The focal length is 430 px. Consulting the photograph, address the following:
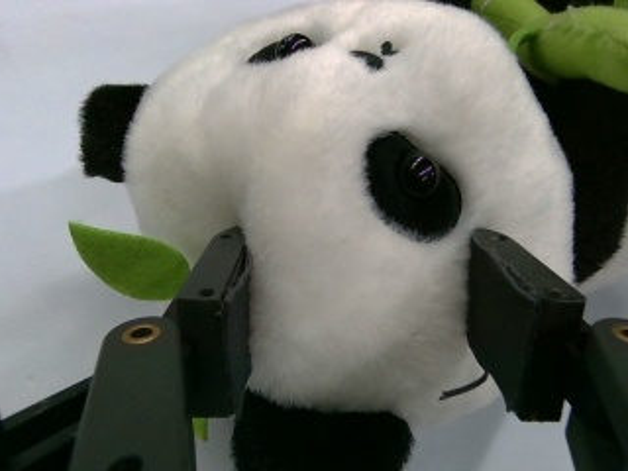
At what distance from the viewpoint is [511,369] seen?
7.2 cm

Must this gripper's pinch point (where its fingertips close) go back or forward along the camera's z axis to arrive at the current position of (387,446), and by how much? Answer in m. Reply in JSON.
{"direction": "back", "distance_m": 0.020}

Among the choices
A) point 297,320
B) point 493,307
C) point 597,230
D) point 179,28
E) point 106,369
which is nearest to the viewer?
point 106,369

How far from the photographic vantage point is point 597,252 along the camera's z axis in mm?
139

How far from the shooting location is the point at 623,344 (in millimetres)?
60

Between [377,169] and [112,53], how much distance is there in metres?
0.229

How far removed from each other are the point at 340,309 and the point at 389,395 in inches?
0.88

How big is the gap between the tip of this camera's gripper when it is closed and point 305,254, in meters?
0.018

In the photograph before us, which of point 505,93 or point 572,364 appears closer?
point 572,364

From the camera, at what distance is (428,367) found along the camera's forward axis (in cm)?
9.5

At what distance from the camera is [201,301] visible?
6.9 centimetres

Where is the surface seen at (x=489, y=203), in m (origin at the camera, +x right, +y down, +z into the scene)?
(0.040, -0.007, 0.096)

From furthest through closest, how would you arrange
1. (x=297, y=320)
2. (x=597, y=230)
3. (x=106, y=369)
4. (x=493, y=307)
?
(x=597, y=230), (x=297, y=320), (x=493, y=307), (x=106, y=369)

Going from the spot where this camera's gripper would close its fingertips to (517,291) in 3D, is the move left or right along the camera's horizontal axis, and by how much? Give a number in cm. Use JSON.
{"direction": "right", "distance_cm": 2.2}

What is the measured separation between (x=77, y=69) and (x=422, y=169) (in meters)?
0.225

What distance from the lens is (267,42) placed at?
12.2 cm

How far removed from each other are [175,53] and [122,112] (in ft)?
0.616

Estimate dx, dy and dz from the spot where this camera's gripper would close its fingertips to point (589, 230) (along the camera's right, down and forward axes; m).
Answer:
(0.078, -0.009, 0.022)

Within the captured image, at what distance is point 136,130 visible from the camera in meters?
0.104

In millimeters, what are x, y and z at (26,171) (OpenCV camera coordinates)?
(-126, -28, 187)

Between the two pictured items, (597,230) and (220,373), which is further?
(597,230)

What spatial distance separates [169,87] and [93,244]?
0.136ft

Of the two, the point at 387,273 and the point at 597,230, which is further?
the point at 597,230

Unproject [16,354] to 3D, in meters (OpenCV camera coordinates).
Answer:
(-0.096, 0.038, 0.139)

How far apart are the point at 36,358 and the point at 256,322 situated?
9.0cm

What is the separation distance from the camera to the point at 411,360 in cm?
9.3

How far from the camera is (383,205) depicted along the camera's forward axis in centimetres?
10.5
